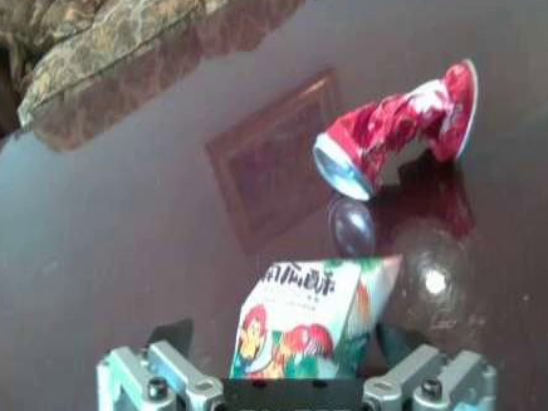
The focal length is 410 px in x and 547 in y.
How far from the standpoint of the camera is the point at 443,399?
0.121 metres

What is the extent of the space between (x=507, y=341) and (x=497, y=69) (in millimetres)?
209

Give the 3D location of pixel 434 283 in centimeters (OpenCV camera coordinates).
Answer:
(9.5, 3.5, 24.6)

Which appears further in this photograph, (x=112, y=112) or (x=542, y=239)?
(x=112, y=112)

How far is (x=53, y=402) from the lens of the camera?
0.281 meters

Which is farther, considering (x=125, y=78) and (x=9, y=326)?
(x=125, y=78)

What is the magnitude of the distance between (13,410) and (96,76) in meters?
0.857

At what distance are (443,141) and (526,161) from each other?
0.055m

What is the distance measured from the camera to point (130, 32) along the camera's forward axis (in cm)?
104.0

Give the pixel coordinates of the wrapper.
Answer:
(308, 318)

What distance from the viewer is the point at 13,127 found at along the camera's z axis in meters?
1.042

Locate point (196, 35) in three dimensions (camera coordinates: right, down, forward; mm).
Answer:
(-127, -209, 662)

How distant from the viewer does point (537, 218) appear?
0.825ft

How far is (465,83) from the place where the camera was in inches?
10.69

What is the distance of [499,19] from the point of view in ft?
1.314

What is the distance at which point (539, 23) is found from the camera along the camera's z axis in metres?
0.375

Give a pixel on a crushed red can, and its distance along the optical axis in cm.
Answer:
[400,127], 28.7 cm

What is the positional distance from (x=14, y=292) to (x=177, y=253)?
0.577ft

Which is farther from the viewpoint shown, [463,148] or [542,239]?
[463,148]
